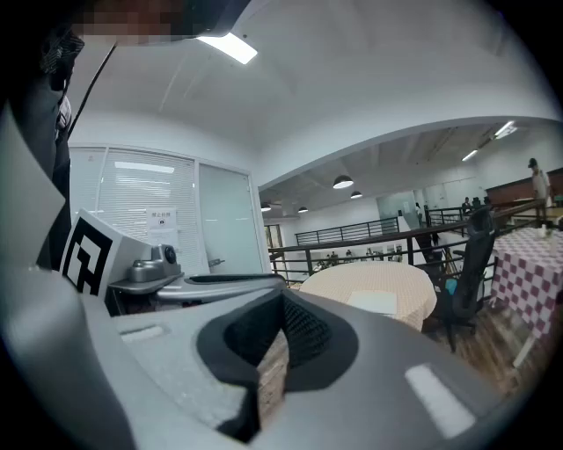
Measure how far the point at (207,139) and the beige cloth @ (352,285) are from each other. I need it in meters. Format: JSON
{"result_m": 2.72}
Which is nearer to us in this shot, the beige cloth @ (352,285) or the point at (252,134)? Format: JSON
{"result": "beige cloth @ (352,285)"}
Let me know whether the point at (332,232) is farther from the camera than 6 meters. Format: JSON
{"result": true}
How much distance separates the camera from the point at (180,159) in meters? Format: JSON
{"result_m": 1.43}
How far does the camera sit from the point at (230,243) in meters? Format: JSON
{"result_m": 1.94}
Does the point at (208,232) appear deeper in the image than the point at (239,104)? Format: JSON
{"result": false}
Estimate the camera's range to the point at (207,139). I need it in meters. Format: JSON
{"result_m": 1.77}
